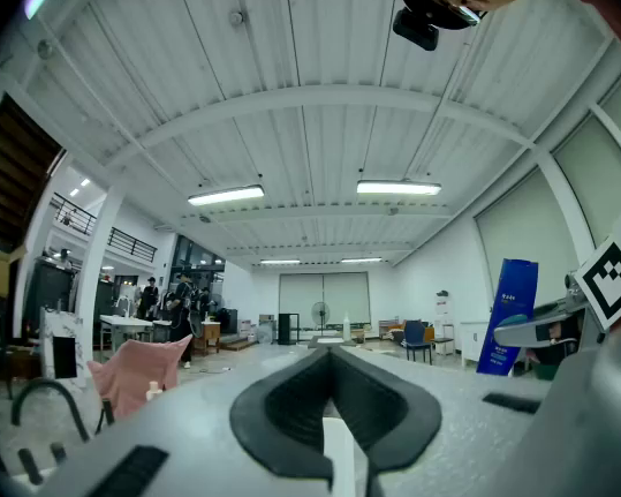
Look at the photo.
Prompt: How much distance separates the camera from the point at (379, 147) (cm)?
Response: Looks like 182.9 centimeters.

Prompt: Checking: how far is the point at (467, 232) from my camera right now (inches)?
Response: Roughly 106.7 inches from the viewpoint.

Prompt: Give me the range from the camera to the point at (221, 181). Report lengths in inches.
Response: It's 96.2 inches away.

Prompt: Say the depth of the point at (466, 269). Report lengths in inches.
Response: That's 105.5 inches.

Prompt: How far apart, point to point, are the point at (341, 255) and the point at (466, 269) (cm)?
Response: It comes to 336.3 centimeters.

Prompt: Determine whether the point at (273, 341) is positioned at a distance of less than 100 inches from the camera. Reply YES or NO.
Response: NO

